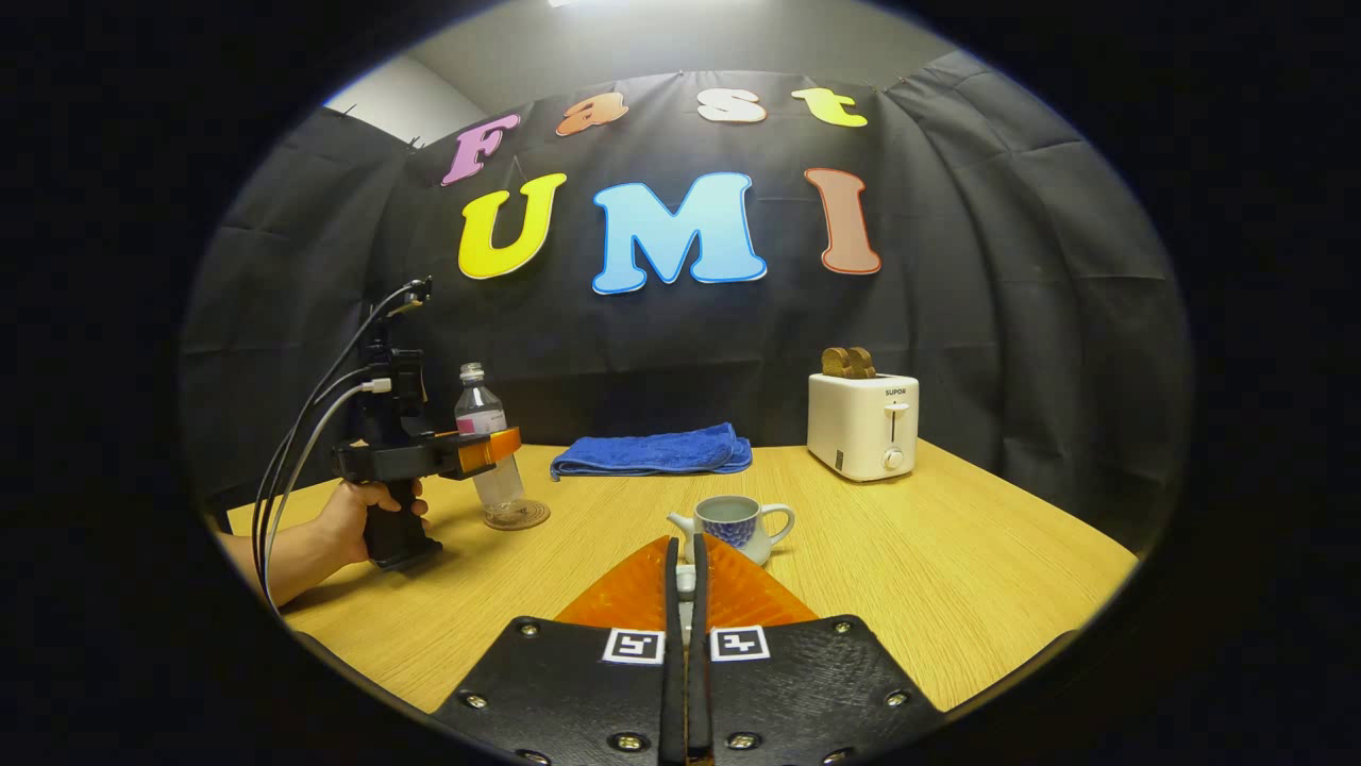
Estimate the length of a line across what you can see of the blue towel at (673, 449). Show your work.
Real span ≈ 34.3 cm
Edge pixels: (561, 455), (750, 446)
Apparent span = sqrt((750 - 561)^2 + (455 - 446)^2) = 189 px
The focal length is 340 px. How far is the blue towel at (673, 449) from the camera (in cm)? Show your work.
Depth = focal length * real span / apparent span = 340 * 34.3 / 189 = 61.7 cm
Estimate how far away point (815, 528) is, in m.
0.334
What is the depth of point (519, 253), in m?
0.647
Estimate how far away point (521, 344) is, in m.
0.689
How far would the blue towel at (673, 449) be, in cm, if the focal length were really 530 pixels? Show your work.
Depth = focal length * real span / apparent span = 530 * 34.3 / 189 = 96.2 cm
